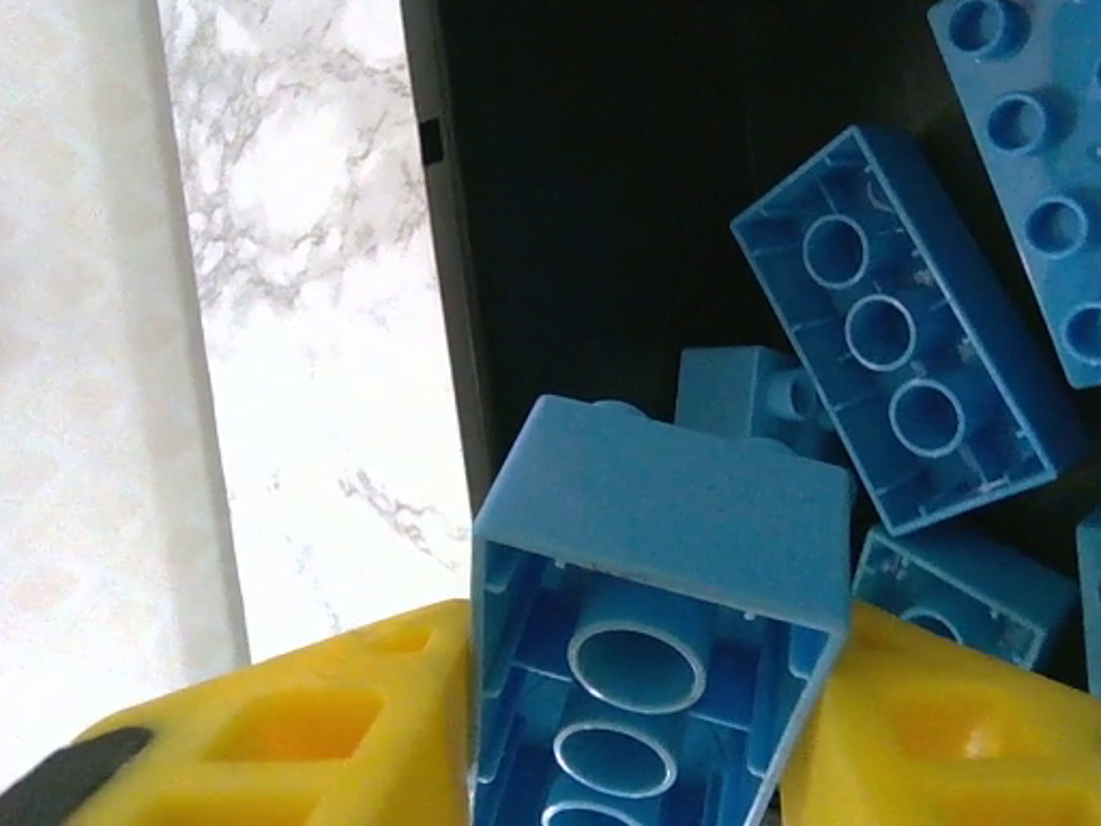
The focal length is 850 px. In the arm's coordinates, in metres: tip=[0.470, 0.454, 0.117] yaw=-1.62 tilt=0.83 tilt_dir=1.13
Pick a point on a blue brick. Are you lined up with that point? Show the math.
Blue brick: pixel (659, 537)
Spot straight below the gripper: (631, 644)
Offset right in the picture ≈ 0.017 m
Offset up in the picture ≈ 0.021 m
Picture right, in the arm's axes = (cos(yaw), sin(yaw)) = (cos(-1.62), sin(-1.62)) = (-0.049, -0.999)
Picture up, in the arm's axes = (-sin(yaw), cos(yaw)) = (0.999, -0.049)
Move = offset right × picture right + offset up × picture up = 0.017 × (-0.049, -0.999) + 0.021 × (0.999, -0.049) = (0.020, -0.018) m
Target = tip + move = (0.470, 0.454) + (0.020, -0.018) = (0.490, 0.436) m
Distance to move = √(0.020² + (-0.018)²) = 0.027 m
Lined up (within 0.02 m)? 0.027 ≥ 0.02, so no
